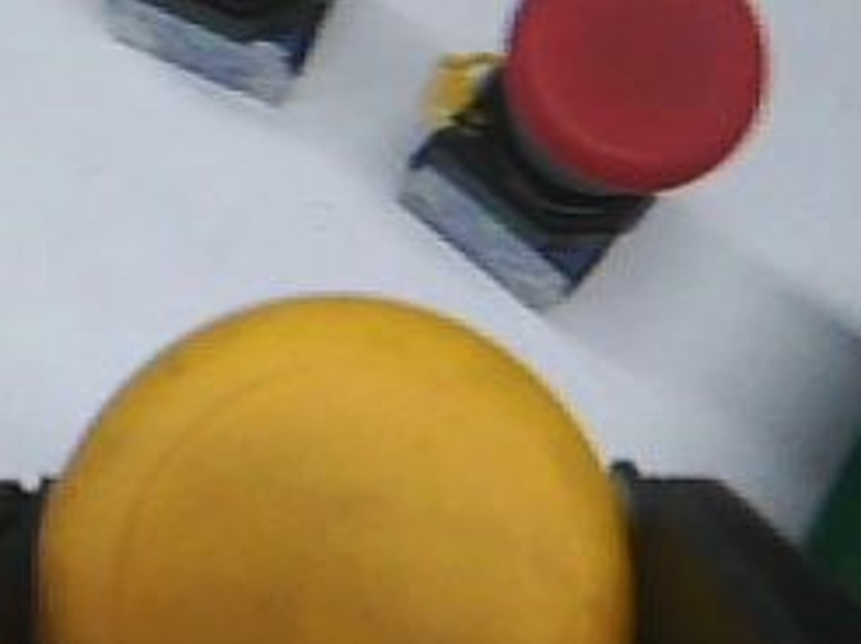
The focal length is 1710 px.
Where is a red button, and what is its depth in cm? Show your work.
Position in the image: (631, 57)
Endpoints: (505, 64), (764, 64)
Size in the image = 764 - 505 = 259 px
Real size ≈ 3.7 cm
Distance from the camera = focal length · real size / size in the image = 1710 · 3.7 / 259 = 24.4 cm
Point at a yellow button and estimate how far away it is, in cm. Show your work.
Position in the image: (337, 554)
Endpoints: (40, 610), (628, 610)
Size in the image = 628 - 40 = 588 px
Real size ≈ 3.8 cm
Distance from the camera = focal length · real size / size in the image = 1710 · 3.8 / 588 = 11.1 cm
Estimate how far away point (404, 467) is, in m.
0.110
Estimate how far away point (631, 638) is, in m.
0.115
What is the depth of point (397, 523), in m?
0.109
